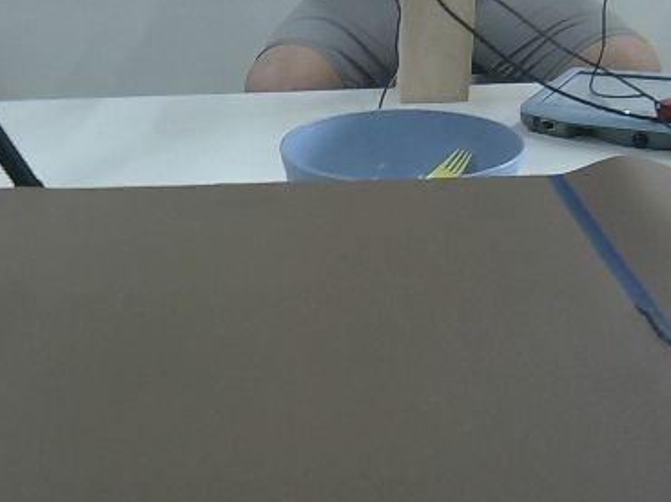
**Question:** Tell me how far into the scene point (249, 377) sits, measured from the camera.
**Answer:** 44.9cm

**Question:** Compute the depth of point (62, 499) in camera coordinates.
**Answer:** 36.4cm

**Question:** I'm wondering how far point (412, 290) is from point (570, 334).
**Answer:** 10.2cm

**Question:** Depth reading at point (648, 459)?
**Answer:** 37.5cm

**Question:** Next: point (412, 290) or point (499, 205), which is closer to the camera?
**Answer:** Point (412, 290)

